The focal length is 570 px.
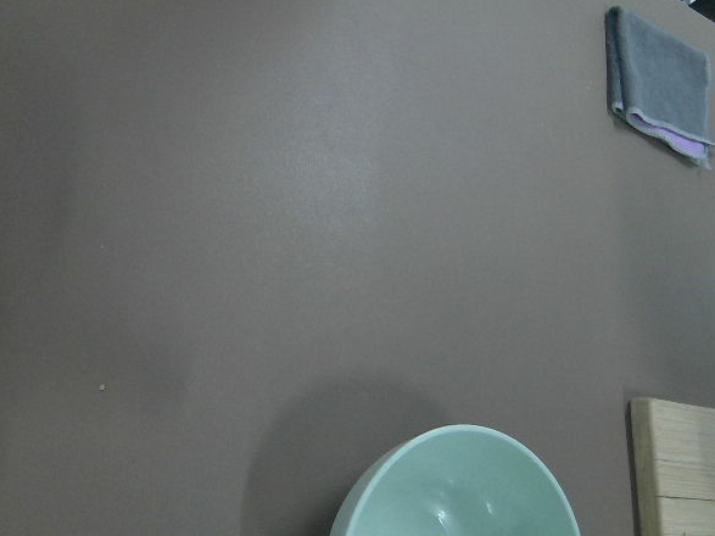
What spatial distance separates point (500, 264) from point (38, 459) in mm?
283

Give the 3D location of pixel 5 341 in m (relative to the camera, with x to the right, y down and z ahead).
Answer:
(-0.151, 0.032, 0.241)

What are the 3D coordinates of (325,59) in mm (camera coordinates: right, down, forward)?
(-20, -133, 362)

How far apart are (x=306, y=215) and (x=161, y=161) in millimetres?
83

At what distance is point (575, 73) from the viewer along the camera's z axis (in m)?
0.477

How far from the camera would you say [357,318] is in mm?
321

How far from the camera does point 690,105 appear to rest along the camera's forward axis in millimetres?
531

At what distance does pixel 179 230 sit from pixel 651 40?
0.473 m

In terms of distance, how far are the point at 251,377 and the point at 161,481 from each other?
0.204 ft

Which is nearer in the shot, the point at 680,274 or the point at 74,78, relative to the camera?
the point at 74,78

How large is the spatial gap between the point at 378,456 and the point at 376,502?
2.7 centimetres

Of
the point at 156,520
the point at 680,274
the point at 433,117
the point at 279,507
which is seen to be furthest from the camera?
the point at 680,274

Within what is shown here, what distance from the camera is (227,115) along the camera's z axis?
0.319 meters

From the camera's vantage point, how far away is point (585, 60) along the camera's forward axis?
0.489 metres

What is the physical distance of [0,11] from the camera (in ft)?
0.912

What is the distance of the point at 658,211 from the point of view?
1.565 ft

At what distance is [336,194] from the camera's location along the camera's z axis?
1.106 feet

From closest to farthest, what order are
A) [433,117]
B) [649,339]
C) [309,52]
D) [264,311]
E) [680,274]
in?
1. [264,311]
2. [309,52]
3. [433,117]
4. [649,339]
5. [680,274]

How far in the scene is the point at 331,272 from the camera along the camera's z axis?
1.055 feet

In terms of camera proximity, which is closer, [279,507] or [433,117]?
[279,507]

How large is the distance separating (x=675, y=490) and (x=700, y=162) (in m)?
0.305

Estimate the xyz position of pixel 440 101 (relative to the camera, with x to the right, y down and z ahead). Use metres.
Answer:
(0.058, -0.116, 0.397)

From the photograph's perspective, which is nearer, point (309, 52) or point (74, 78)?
point (74, 78)
